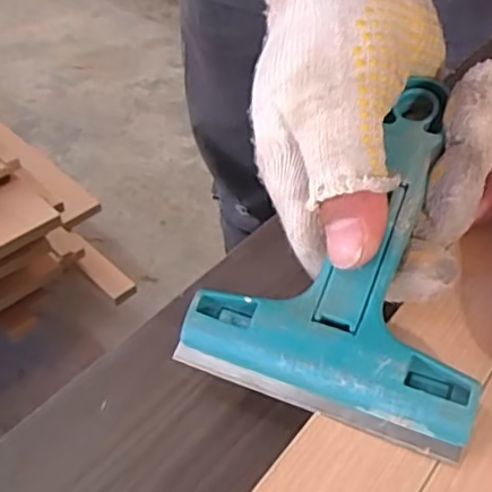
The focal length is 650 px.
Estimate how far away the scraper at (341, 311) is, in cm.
24.8
